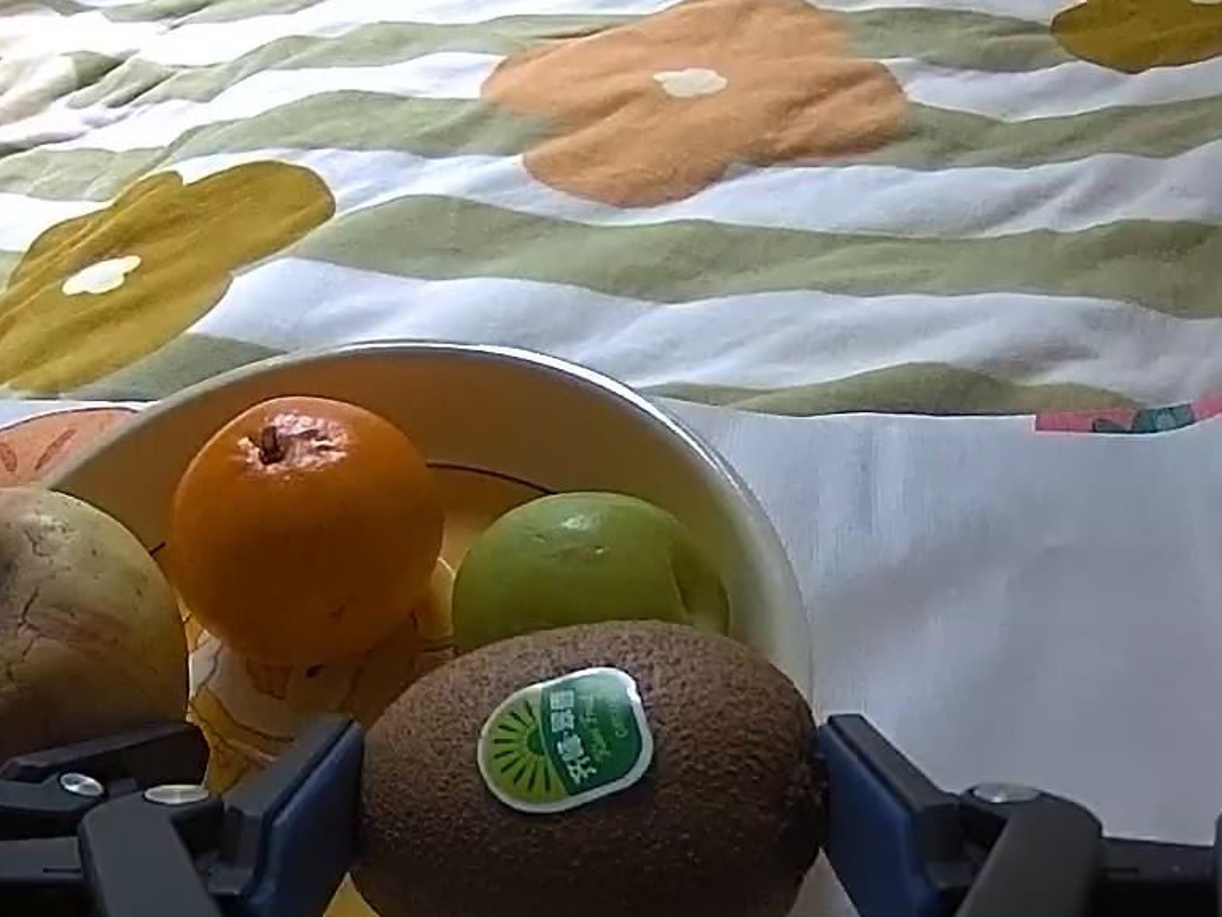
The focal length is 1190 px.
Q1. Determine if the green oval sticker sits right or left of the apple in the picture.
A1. right

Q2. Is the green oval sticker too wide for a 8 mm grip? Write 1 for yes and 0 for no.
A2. 1

